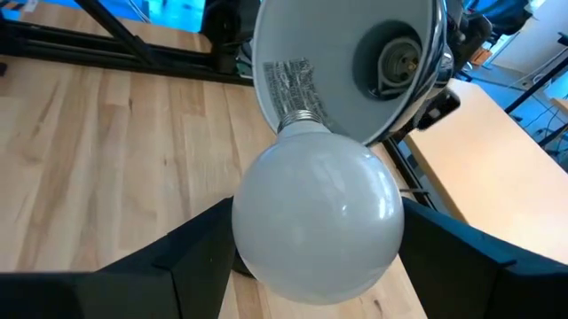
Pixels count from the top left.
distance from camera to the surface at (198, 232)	0.07 metres
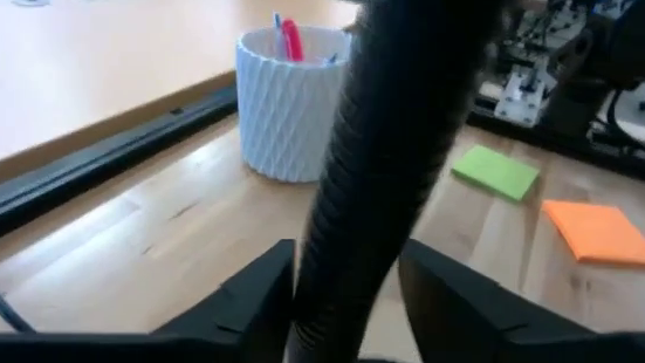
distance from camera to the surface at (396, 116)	0.06 metres
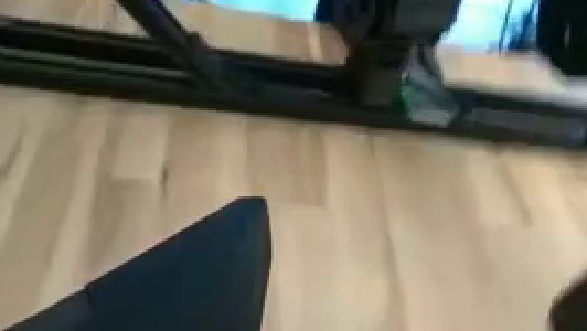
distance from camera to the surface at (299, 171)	0.60 metres
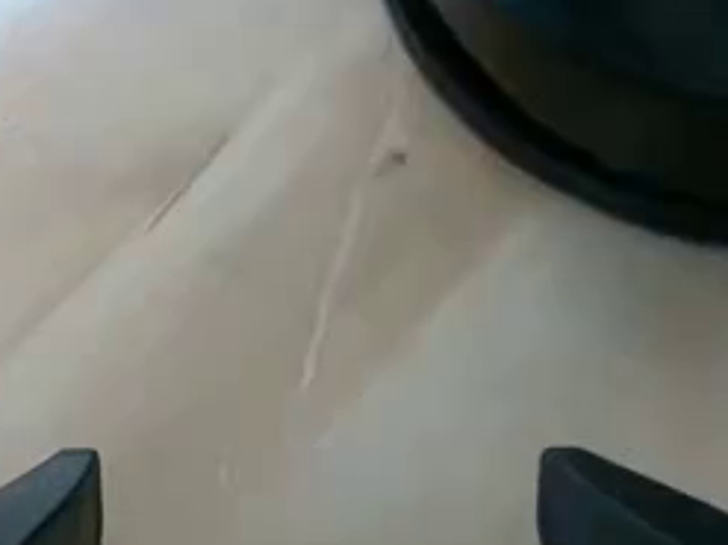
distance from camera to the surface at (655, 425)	0.13 metres
